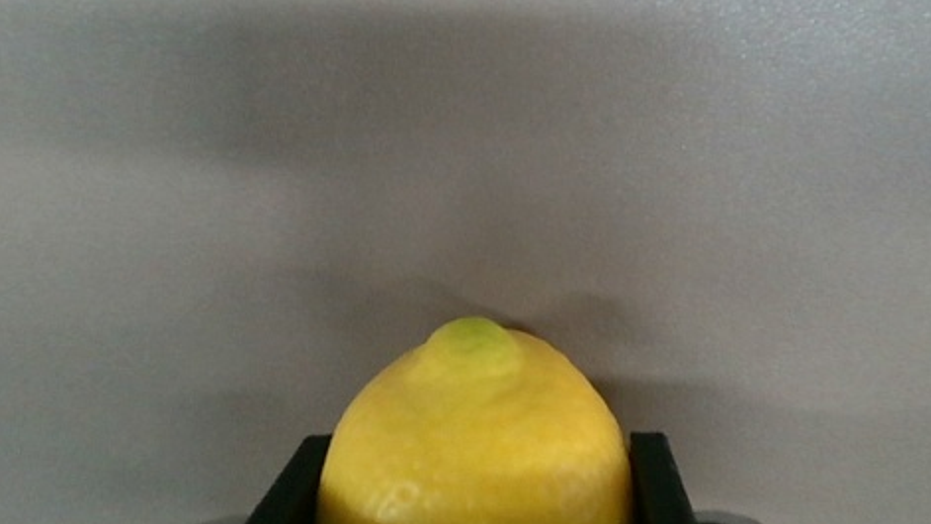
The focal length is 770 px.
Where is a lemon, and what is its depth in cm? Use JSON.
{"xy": [475, 487], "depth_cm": 12.0}
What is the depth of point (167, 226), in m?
0.17
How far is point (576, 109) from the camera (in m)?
0.16
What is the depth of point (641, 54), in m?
0.15
